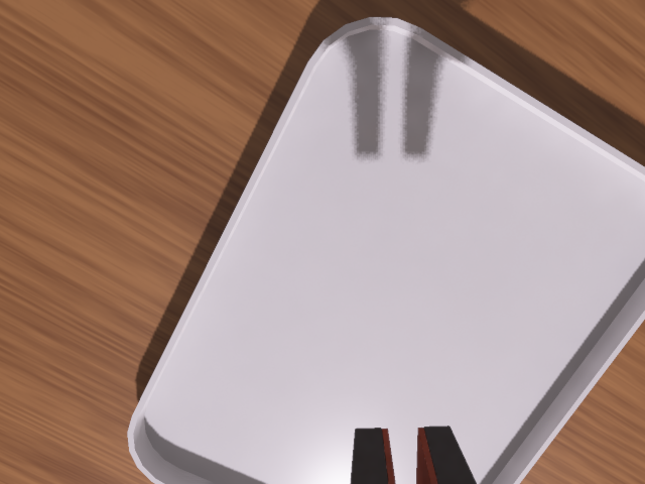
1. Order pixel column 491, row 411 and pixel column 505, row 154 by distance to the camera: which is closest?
pixel column 505, row 154
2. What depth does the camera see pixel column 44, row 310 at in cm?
21.0 centimeters
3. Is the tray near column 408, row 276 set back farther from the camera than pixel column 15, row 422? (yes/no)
no
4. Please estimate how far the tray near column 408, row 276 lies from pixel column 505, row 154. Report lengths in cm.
6.0 centimeters
